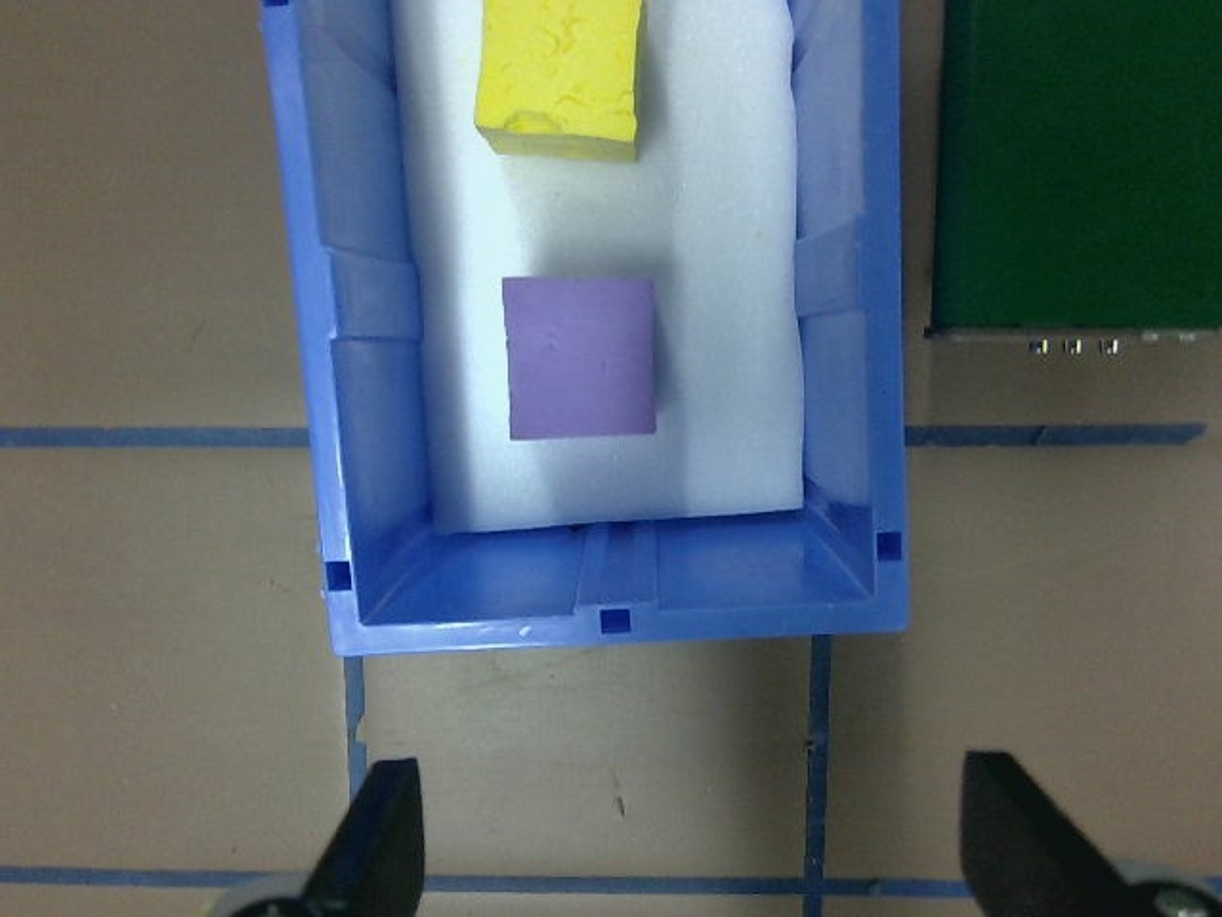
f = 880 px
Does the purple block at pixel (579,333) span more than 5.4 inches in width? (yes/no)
No.

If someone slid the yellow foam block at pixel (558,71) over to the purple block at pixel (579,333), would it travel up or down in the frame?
down

